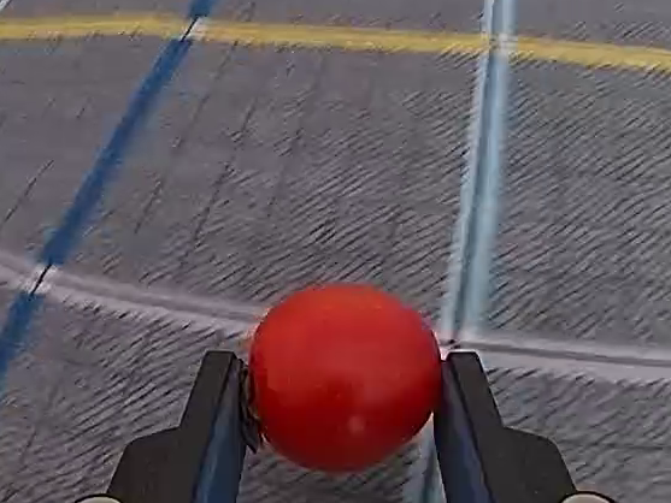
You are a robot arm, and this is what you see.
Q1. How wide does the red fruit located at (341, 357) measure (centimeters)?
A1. 2.8 cm

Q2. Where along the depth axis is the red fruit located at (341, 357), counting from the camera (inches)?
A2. 4.1 in

